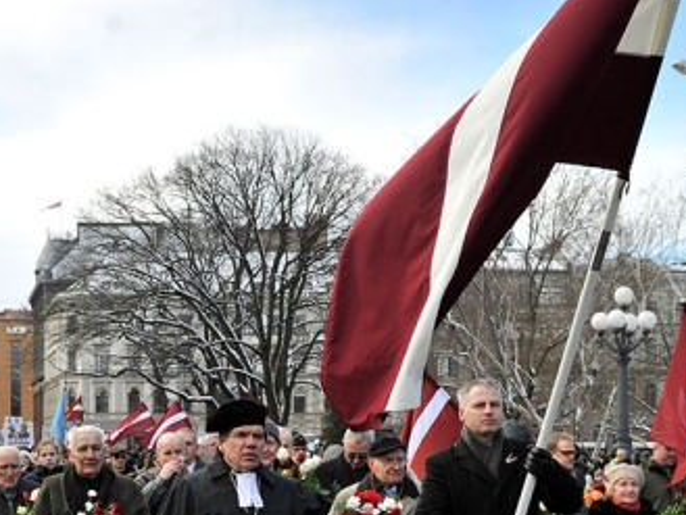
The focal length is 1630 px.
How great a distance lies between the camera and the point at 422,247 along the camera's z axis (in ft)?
22.5

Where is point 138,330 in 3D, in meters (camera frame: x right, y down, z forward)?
(-7.20, 2.57, 57.23)

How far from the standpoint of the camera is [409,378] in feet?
21.1

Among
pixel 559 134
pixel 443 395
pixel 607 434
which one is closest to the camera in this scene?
pixel 559 134

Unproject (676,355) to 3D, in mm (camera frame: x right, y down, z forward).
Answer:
(3064, 902, 15207)

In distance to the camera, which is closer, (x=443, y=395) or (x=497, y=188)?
(x=497, y=188)

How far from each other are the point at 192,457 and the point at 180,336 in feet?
138

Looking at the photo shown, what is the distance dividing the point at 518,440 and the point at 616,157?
1.43 m

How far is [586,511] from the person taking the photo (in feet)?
38.0

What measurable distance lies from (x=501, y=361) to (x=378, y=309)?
44.5 meters

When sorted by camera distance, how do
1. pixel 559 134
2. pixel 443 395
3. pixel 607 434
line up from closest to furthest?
pixel 559 134 → pixel 443 395 → pixel 607 434

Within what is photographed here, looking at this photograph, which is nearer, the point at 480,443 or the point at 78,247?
the point at 480,443

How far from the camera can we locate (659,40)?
676 centimetres

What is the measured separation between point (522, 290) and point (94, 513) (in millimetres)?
42988

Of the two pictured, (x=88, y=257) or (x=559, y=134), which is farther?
(x=88, y=257)

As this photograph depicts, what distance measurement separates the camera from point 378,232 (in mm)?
7021

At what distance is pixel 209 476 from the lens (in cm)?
751

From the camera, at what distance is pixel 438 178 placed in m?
6.97

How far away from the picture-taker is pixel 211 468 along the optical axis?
24.7 ft

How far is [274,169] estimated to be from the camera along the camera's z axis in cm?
5745

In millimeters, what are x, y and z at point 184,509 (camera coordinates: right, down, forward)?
(-724, 1155, 7434)

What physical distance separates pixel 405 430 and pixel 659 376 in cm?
4957

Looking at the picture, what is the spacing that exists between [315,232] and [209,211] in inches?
150
